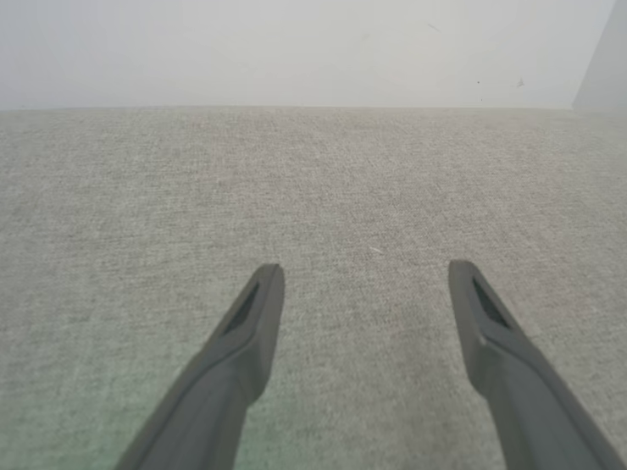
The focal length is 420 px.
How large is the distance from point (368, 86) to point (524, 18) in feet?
0.69

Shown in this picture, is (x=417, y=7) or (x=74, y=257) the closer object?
(x=74, y=257)

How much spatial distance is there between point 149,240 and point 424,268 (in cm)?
9.8

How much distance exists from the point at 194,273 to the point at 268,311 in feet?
0.19

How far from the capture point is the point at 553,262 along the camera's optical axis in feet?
0.48

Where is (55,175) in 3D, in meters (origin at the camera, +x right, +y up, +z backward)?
(-0.109, 0.025, -0.192)

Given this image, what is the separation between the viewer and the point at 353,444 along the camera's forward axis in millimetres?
100

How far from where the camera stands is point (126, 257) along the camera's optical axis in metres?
0.15

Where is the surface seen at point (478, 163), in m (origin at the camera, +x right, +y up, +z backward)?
(0.087, 0.038, -0.208)

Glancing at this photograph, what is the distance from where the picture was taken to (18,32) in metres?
0.42

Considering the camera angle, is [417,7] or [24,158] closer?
[24,158]

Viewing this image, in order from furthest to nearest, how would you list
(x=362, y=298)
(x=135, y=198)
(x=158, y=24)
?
1. (x=158, y=24)
2. (x=135, y=198)
3. (x=362, y=298)

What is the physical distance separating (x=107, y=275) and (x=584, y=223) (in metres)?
0.19

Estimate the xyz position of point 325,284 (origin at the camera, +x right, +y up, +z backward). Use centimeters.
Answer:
(0.5, -1.7, -13.9)

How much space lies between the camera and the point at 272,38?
0.45m

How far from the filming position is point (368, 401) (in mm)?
108

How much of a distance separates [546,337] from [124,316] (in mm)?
129

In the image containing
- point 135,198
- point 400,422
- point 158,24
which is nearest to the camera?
point 400,422

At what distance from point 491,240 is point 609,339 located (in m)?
0.05

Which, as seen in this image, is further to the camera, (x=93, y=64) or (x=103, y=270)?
(x=93, y=64)

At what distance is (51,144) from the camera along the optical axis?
21.9 cm

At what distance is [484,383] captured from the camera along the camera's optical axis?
0.08 m

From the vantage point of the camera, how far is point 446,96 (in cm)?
52.6
